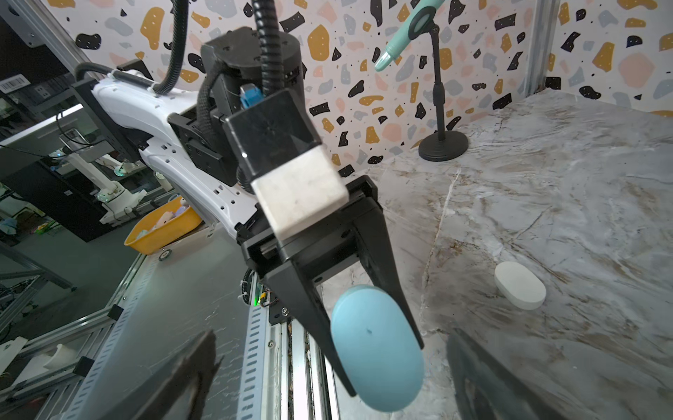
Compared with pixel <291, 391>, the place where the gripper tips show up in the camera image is higher.
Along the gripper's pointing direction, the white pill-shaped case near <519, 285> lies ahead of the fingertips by 16.8 cm.
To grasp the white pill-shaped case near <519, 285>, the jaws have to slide right.
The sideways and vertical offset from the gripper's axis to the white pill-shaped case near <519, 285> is 24.0 cm to the right and 12.9 cm down.
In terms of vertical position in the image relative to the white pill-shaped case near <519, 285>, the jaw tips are further down.
